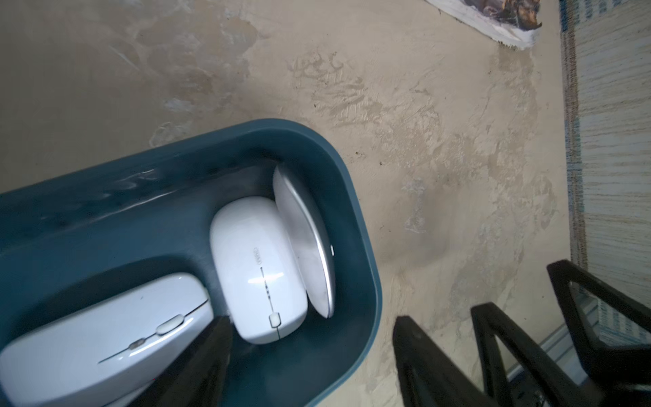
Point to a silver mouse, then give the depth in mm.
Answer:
(306,243), 148 mm

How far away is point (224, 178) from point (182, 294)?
0.078 m

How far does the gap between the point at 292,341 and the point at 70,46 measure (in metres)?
0.241

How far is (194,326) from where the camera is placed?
15.0cm

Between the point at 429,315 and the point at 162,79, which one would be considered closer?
the point at 162,79

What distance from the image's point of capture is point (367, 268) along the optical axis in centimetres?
15.4

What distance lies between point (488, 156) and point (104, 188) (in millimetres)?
365

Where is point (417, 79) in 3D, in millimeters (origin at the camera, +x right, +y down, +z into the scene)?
(106, -113, 233)

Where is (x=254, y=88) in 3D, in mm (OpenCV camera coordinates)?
(-46, -78, 174)

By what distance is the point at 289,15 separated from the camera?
0.593ft

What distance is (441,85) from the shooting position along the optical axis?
0.246 meters

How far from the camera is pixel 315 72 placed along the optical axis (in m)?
0.191

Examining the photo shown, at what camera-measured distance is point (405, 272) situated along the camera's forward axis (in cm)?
24.3

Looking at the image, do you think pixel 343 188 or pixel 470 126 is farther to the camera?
pixel 470 126

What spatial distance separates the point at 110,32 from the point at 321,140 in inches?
5.77

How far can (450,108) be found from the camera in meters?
0.253

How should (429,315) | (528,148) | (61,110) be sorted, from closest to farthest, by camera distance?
(61,110)
(429,315)
(528,148)

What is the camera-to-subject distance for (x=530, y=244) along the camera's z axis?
1.093 feet

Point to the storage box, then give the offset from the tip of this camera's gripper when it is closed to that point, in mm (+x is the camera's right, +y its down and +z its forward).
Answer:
(141, 211), offset (-114, -42, 54)
